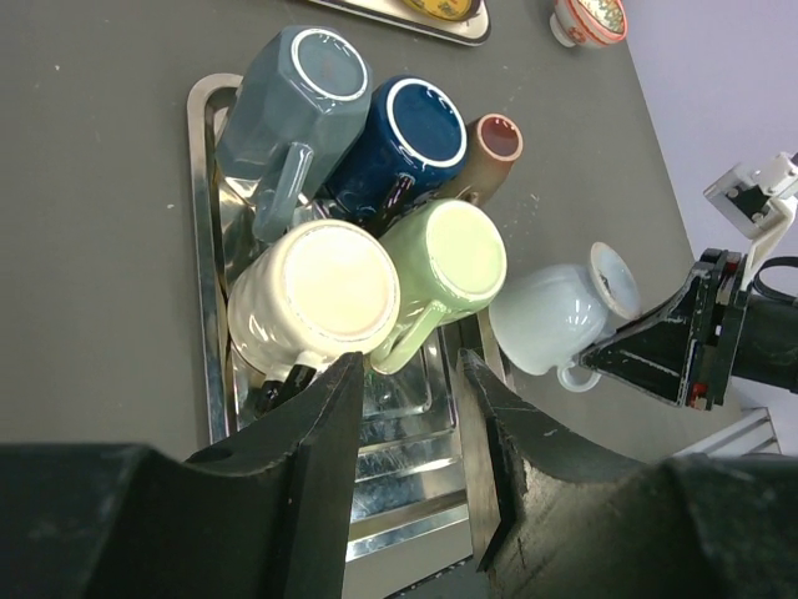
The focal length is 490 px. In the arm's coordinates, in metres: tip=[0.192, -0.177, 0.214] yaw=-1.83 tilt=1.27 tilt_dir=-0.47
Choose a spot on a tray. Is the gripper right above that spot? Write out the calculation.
Tray: at (408, 473)
Going straight down, the gripper lands at: (236, 418)
Gap right in the image ≈ 0.132 m
Gap up in the image ≈ -0.033 m
Image right, in the arm's axes = (cos(yaw), sin(yaw)) = (cos(-1.83), sin(-1.83)) = (-0.256, -0.967)
Image up, in the arm's axes = (-sin(yaw), cos(yaw)) = (0.967, -0.256)
Move = gap right × image right + gap up × image up = 0.132 × (-0.256, -0.967) + (-0.033) × (0.967, -0.256) = (-0.066, -0.119) m
Goal = tip + move = (0.192, -0.177) + (-0.066, -0.119) = (0.126, -0.296) m
Length of the move = √((-0.066)² + (-0.119)²) = 0.136 m
Lined up (within 0.02 m)? 0.136 ≥ 0.02, so no
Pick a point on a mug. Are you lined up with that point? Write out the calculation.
Mug: at (444, 248)
Going straight down, the gripper lands at: (236, 418)
Gap right in the image ≈ 0.100 m
Gap up in the image ≈ 0.106 m
Image right, in the arm's axes = (cos(yaw), sin(yaw)) = (cos(-1.83), sin(-1.83)) = (-0.256, -0.967)
Image up, in the arm's axes = (-sin(yaw), cos(yaw)) = (0.967, -0.256)
Move = gap right × image right + gap up × image up = 0.100 × (-0.256, -0.967) + 0.106 × (0.967, -0.256) = (0.077, -0.124) m
Goal = tip + move = (0.192, -0.177) + (0.077, -0.124) = (0.269, -0.301) m
Length of the move = √(0.077² + (-0.124)²) = 0.146 m
Lined up (within 0.02 m)? 0.146 ≥ 0.02, so no
